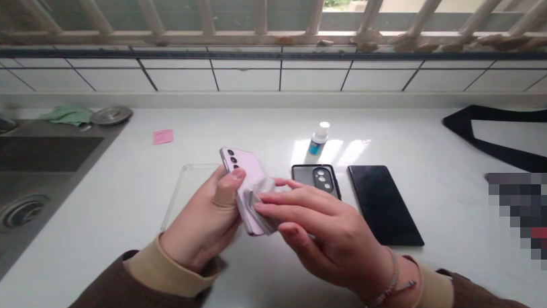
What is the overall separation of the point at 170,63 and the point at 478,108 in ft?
2.405

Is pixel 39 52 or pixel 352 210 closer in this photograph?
pixel 352 210

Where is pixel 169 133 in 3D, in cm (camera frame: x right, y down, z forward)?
(-23.1, -6.0, 47.2)

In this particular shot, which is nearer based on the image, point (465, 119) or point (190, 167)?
point (190, 167)

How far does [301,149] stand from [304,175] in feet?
0.248

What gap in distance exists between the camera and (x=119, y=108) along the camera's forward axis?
507 millimetres

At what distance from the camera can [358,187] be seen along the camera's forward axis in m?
0.393

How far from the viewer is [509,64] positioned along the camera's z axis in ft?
1.401

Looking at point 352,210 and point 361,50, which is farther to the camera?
point 361,50

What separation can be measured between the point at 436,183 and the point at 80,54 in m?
0.758

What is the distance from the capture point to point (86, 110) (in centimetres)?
49.5

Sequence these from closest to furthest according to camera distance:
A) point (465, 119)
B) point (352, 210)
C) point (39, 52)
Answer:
point (352, 210)
point (39, 52)
point (465, 119)

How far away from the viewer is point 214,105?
19.79 inches

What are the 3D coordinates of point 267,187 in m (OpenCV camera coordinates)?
(-0.008, 0.056, 0.297)

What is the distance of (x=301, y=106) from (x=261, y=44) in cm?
20.2

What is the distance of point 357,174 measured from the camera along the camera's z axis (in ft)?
1.340

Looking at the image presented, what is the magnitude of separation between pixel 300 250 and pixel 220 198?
10.3 cm

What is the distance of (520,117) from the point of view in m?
0.567

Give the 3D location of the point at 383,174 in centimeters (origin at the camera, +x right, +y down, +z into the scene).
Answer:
(19.8, 4.7, 40.8)

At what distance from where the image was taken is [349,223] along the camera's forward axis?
0.746 ft

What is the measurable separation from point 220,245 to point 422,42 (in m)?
0.556

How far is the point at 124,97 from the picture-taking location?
0.499 m

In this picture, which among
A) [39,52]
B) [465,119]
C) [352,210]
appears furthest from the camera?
[465,119]
